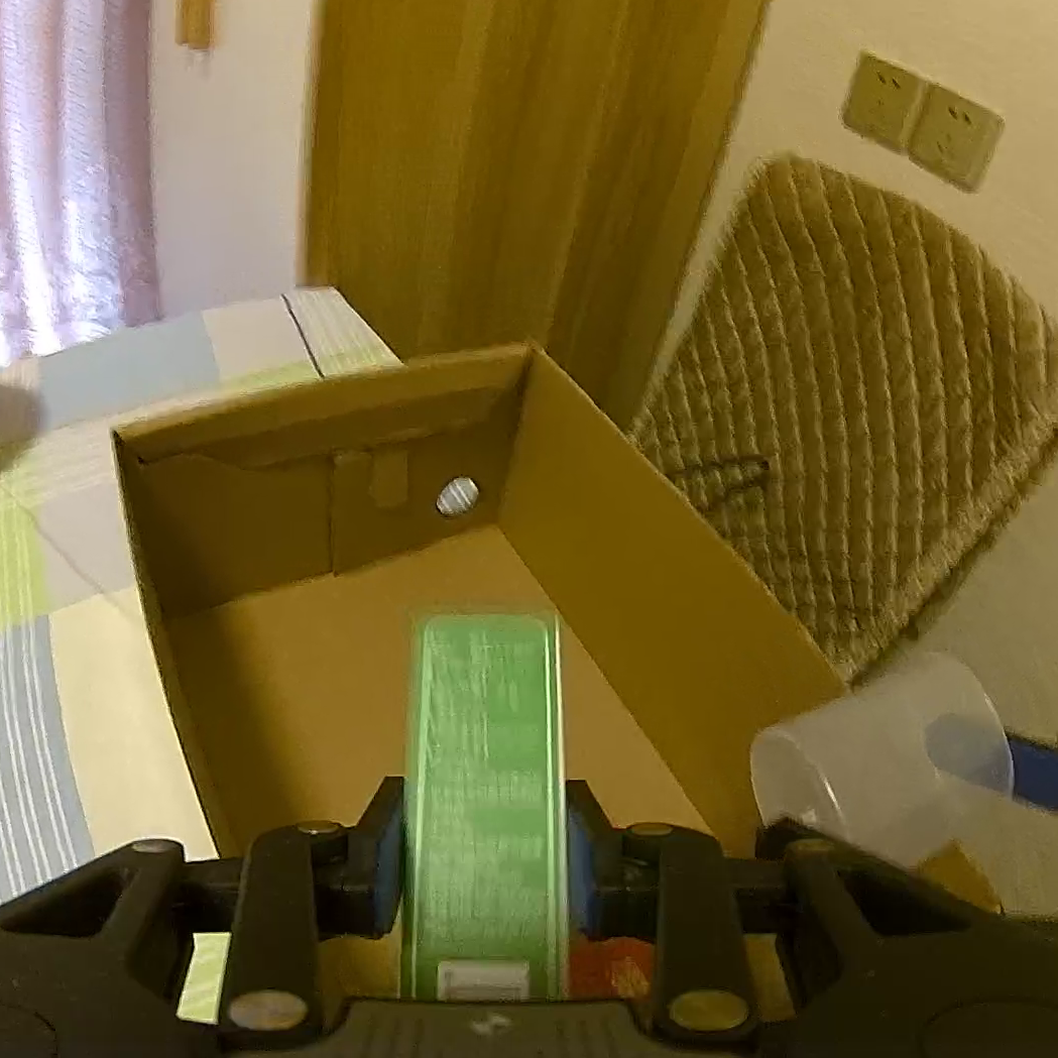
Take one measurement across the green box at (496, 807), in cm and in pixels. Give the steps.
Actual size ≈ 2.7 cm
Opposite edges: (408, 809), (565, 806)
Apparent size = √((565 − 408)² + (809 − 806)²) = 157 px
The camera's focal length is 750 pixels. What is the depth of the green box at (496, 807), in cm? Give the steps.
Distance from the camera = focal length × actual size ÷ apparent size = 750 × 2.7 ÷ 157 = 12.9 cm
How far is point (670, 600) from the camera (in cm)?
33.5
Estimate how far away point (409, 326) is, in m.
0.732
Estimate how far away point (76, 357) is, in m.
0.528
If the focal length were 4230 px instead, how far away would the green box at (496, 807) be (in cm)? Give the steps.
Distance from the camera = focal length × actual size ÷ apparent size = 4230 × 2.7 ÷ 157 = 72.7 cm
